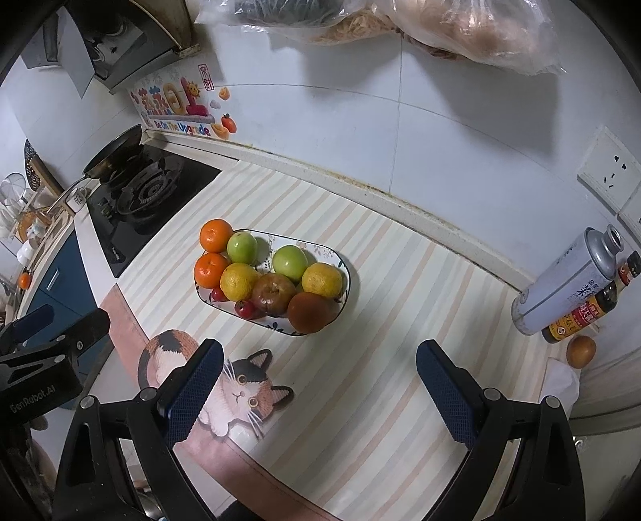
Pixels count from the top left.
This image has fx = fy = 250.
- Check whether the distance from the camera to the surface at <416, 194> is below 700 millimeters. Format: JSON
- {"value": true}
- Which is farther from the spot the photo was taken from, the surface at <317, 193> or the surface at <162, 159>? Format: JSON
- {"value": "surface at <162, 159>"}
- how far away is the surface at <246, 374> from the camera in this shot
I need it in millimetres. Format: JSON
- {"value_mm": 346}
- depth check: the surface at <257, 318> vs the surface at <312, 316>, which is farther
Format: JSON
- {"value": "surface at <257, 318>"}
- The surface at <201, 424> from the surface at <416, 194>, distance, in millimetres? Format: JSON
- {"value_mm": 523}
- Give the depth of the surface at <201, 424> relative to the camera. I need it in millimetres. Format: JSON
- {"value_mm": 307}
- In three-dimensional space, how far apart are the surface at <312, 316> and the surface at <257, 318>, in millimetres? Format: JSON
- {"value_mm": 100}
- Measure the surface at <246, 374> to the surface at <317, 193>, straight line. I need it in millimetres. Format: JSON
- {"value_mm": 382}
